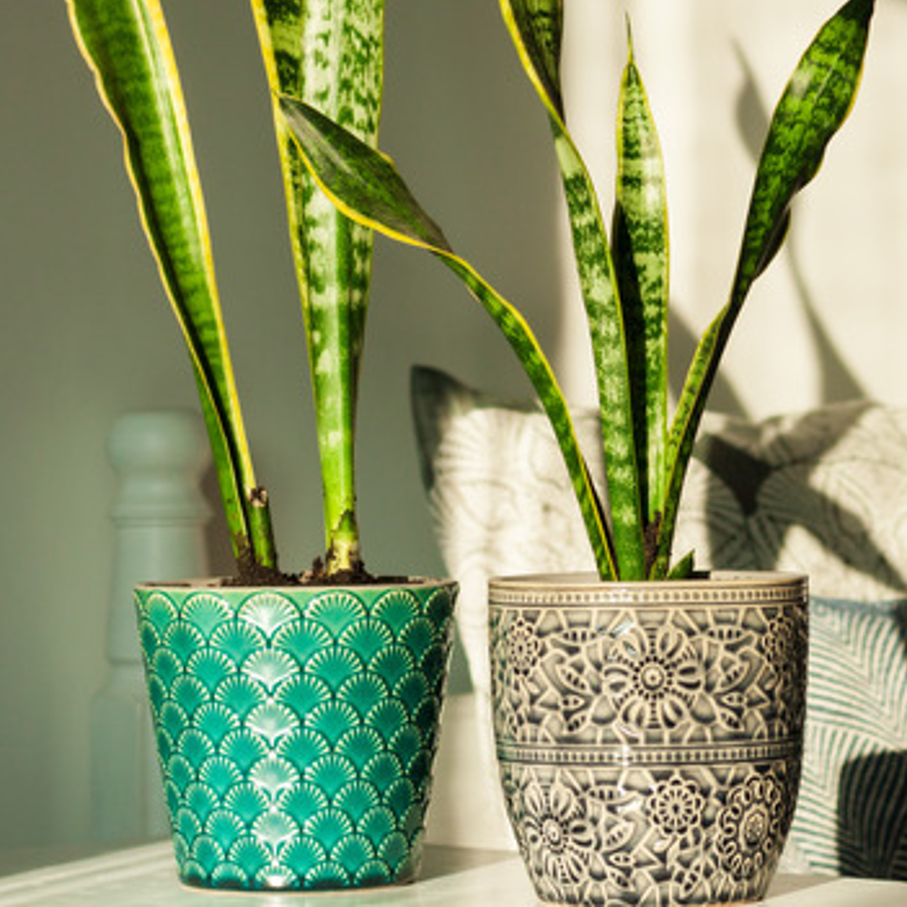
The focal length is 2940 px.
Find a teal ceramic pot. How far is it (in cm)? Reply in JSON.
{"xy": [295, 727], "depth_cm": 141.0}
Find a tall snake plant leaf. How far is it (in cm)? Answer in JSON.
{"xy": [148, 130], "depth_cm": 146.1}
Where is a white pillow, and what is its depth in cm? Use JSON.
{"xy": [742, 497], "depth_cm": 190.7}
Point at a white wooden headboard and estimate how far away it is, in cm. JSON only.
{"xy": [184, 518], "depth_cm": 174.8}
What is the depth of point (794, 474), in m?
1.947
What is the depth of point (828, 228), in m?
2.306
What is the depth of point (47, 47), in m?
1.733
